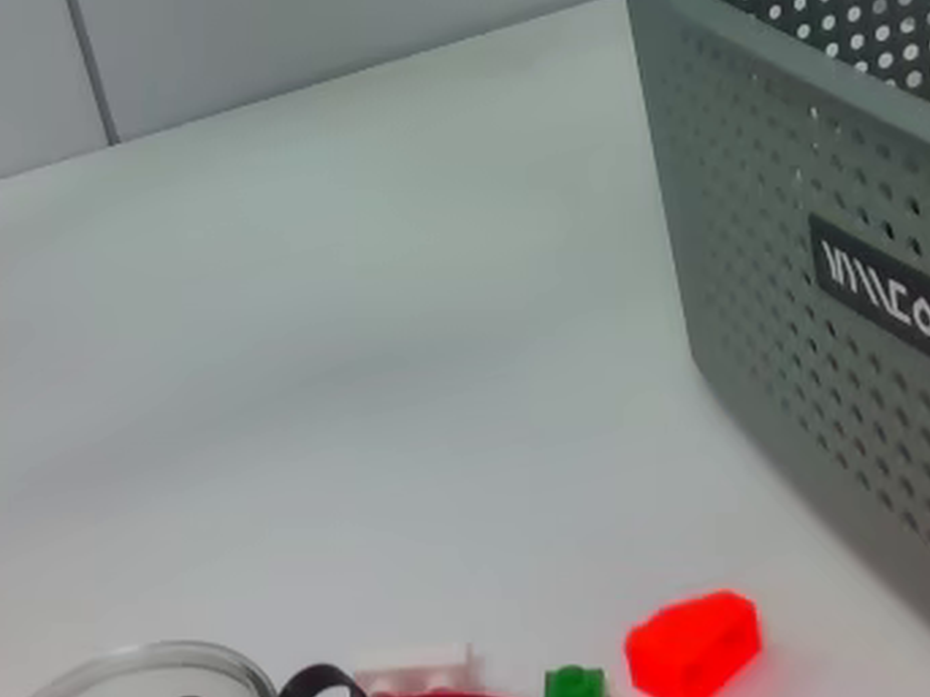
I'm curious how long the small red plastic block seen at (695, 644) is.
=> About 1.4 inches
What's the depth of the small red plastic block seen at (695, 644) in this frame?
=> About 17.3 inches
